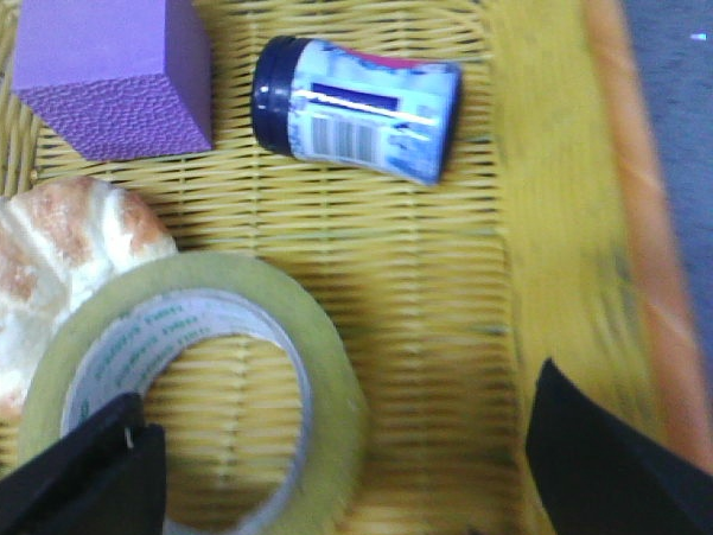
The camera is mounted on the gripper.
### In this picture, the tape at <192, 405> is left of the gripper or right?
left

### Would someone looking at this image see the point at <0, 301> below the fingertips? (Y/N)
N

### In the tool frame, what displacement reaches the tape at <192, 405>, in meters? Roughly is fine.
0.06 left, then 0.07 down, then 0.11 forward

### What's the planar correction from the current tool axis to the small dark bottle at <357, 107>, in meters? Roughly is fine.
0.01 right, then 0.05 up

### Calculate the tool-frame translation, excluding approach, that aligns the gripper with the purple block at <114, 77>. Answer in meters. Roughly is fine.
0.08 left, then 0.06 up

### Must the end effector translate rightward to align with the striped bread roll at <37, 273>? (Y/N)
N

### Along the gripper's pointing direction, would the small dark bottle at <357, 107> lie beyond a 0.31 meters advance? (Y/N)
N

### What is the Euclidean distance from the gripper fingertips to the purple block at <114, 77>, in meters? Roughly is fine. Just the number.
0.17

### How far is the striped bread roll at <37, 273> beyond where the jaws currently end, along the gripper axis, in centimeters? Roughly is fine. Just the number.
11

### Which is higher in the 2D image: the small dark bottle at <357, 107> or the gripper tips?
the small dark bottle at <357, 107>

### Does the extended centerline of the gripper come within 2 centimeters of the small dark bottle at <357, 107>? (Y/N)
N

